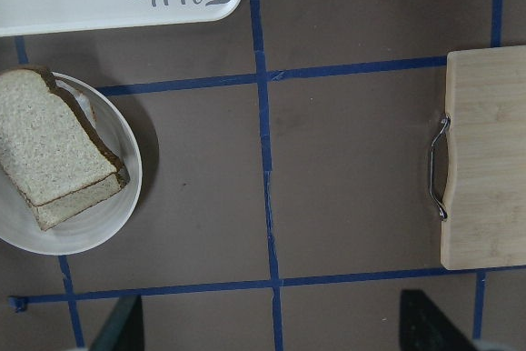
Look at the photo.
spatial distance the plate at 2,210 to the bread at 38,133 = 113mm
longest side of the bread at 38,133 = 159mm
